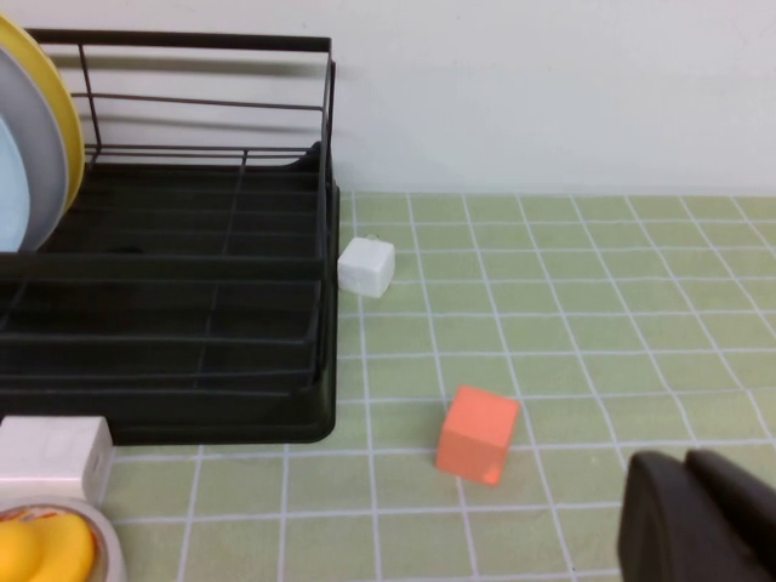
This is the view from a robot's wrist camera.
Operator: Straight-line distance, the white cube at (367, 261) to the yellow plate at (22, 47)? Reply in plain English.
Robot: Roughly 10.4 inches in a straight line.
Operator: Does the white cube at (367, 261) fit in 0.71 inches of space side to side? Reply YES or NO.
Robot: NO
Operator: In this image, is the orange block at (478, 427) narrower than 2 inches? Reply YES or NO.
Robot: YES
Operator: How far does the orange block at (478, 427) lie from the point of view of this shot? Reply in plain English.
Robot: It's 16.3 inches away.
